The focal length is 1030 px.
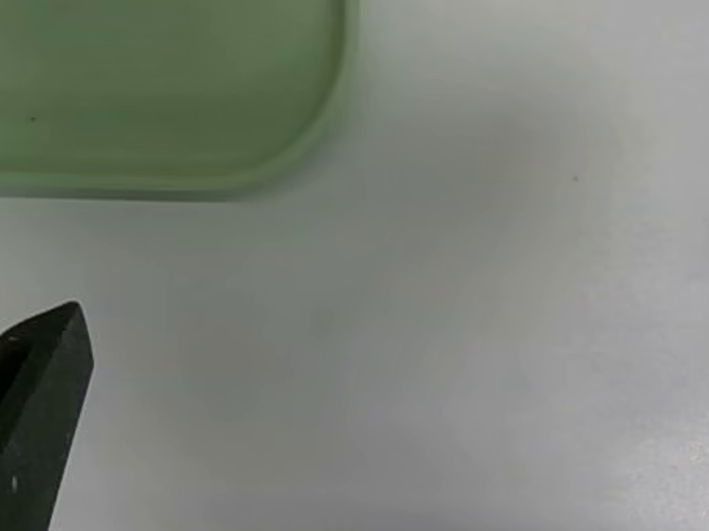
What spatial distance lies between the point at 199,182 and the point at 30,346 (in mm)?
133

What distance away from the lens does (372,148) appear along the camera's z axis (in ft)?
0.823

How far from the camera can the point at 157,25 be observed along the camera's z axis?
0.253 metres

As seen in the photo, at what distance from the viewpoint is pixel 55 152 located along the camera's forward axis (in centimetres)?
25.5

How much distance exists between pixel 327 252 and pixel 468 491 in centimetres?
6.8

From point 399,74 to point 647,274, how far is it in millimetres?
76

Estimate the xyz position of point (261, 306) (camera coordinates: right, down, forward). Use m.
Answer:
(-0.023, 0.011, 0.254)

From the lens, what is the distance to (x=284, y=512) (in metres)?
0.254

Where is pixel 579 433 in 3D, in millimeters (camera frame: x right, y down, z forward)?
(55, 41, 246)

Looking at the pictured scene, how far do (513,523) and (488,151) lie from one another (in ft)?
0.300

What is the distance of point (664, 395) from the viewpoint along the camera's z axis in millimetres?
244

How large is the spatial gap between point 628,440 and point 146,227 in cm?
12.9

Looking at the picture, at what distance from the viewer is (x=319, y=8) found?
0.819 feet

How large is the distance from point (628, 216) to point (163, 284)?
0.374 ft

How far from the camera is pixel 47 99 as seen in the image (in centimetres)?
25.5

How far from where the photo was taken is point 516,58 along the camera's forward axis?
9.74 inches

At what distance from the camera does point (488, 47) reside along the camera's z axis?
9.77 inches

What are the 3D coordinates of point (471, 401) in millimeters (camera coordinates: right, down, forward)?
(29, 34, 249)
